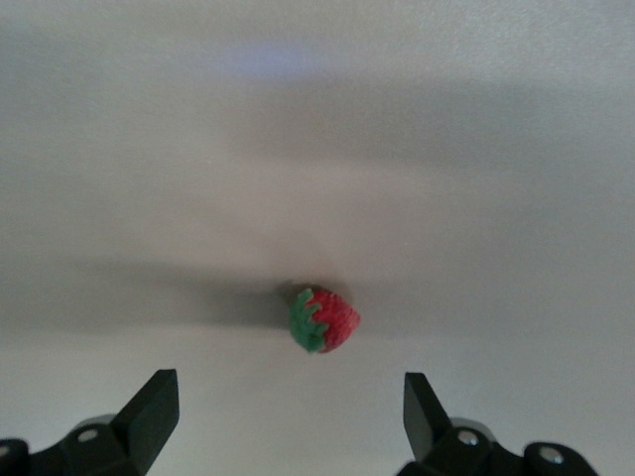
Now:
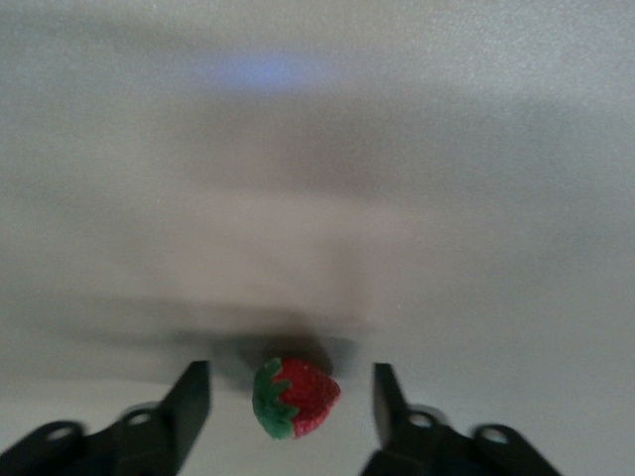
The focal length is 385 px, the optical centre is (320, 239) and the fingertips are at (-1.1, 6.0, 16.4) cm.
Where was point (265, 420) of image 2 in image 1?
[300, 337]
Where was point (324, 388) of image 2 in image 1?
[348, 313]
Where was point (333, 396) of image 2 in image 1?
[356, 319]
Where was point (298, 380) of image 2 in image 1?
[327, 305]
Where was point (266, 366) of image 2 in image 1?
[299, 295]
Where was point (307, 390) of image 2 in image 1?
[334, 312]
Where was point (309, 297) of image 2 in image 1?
[332, 242]
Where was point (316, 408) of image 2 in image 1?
[342, 325]
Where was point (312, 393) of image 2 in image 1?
[338, 315]
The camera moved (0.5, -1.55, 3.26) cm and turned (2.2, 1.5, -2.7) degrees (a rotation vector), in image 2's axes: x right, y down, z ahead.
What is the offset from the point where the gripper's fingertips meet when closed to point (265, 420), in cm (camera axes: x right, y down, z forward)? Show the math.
Match in image 1: (300, 337)
Lens distortion: small
Without the rotation = (300, 337) rotated by (-2.2, -1.5, 2.7) degrees = (285, 352)
Disparity in y = 352 - 420 = -68 px
Pixels from centre = 352 - 239 = 113 px
Depth = (focal length * move down - pixels from centre * move ahead) / disparity = (385 * (-1.55) - 113 * 3.26) / (-68) = (-596.75 - 368.38) / (-68) = -965.13 / (-68) = 14.2 cm
Right of the camera = (x - centre x) * depth / focal length = (265 - 320) * 14.2 / 385 = -2.0 cm
Down from the camera = (y - centre y) * depth / focal length = (420 - 239) * 14.2 / 385 = 6.7 cm
Offset = (right, down, depth) - fingertips = (-2.0, 6.7, 14.2) - (-1.1, 6.0, 16.4) = (-0.9, 0.7, -2.2) cm
Would the fingertips close on that exact spot? yes
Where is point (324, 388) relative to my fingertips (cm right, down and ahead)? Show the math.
Match in image 1: (348, 313)
Lens distortion: small
Without the rotation = (348, 313) rotated by (-2.2, -1.5, 2.7) degrees = (334, 329)
Disparity in y = 329 - 388 = -59 px
Pixels from centre = 329 - 239 = 90 px
Depth = (focal length * move down - pixels from centre * move ahead) / disparity = (385 * (-1.55) - 90 * 3.26) / (-59) = (-596.75 - 293.4) / (-59) = -890.15 / (-59) = 15.1 cm
Right of the camera = (x - centre x) * depth / focal length = (324 - 320) * 15.1 / 385 = 0.2 cm
Down from the camera = (y - centre y) * depth / focal length = (388 - 239) * 15.1 / 385 = 5.8 cm
Offset = (right, down, depth) - fingertips = (0.2, 5.8, 15.1) - (-1.1, 6.0, 16.4) = (1.3, -0.2, -1.3) cm
Would the fingertips close on that exact spot? yes
